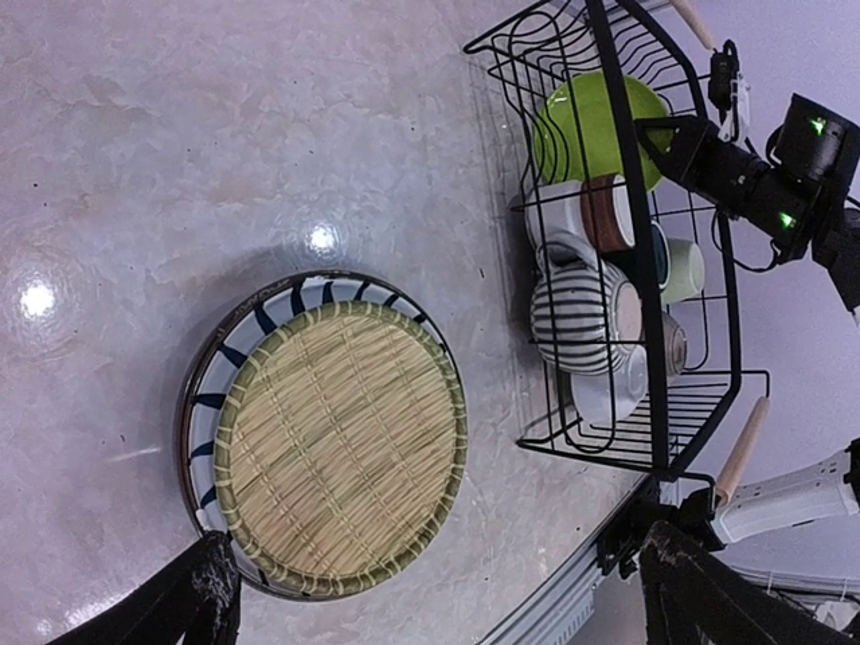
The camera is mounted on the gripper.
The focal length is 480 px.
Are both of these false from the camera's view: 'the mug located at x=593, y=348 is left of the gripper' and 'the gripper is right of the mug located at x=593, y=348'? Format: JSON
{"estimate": "yes"}
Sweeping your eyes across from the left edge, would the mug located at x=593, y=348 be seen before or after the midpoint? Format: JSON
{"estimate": "after"}
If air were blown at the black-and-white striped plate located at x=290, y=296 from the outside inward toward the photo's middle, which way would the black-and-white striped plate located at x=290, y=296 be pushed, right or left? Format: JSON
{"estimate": "right"}
